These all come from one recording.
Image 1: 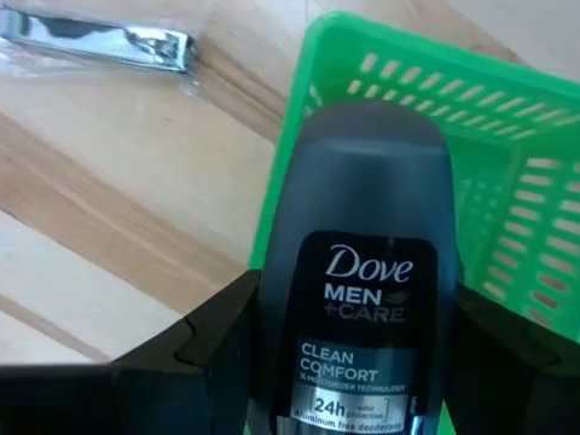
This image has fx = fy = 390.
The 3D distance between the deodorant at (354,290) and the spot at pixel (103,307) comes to 0.154 meters.
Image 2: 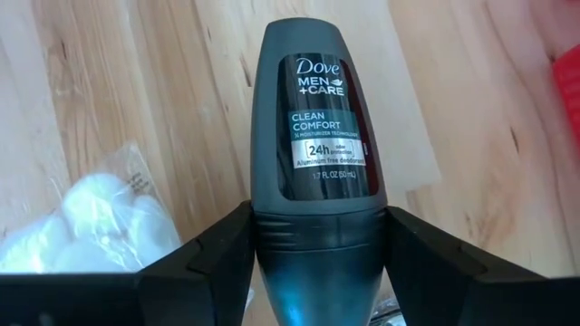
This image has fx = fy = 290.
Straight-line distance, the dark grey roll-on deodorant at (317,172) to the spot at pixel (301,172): 0.004 meters.
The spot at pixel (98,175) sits 0.114 meters from the camera.
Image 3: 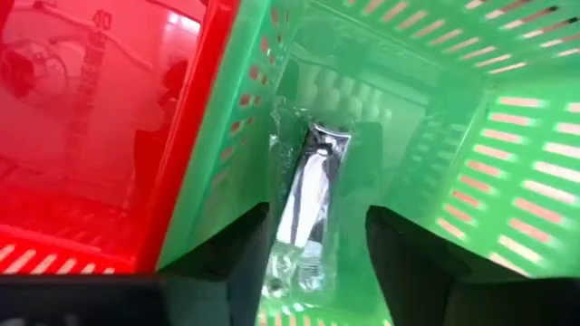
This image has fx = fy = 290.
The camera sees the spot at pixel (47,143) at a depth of 0.112 meters.
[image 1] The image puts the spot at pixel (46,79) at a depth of 0.168 meters.
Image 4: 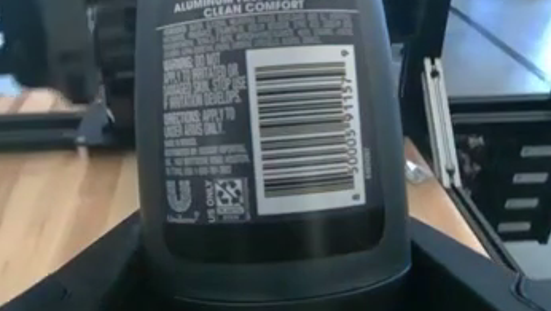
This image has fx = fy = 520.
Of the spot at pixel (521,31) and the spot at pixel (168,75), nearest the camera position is the spot at pixel (168,75).
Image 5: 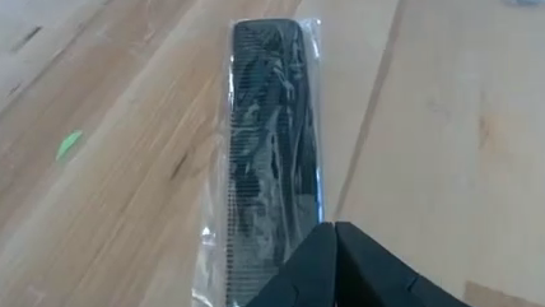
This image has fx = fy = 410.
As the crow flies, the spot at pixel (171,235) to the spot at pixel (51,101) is 0.071 meters.
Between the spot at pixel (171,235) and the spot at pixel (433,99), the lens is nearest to the spot at pixel (171,235).
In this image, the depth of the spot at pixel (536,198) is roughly 0.137 meters.
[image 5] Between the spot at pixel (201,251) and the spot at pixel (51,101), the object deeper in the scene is the spot at pixel (51,101).
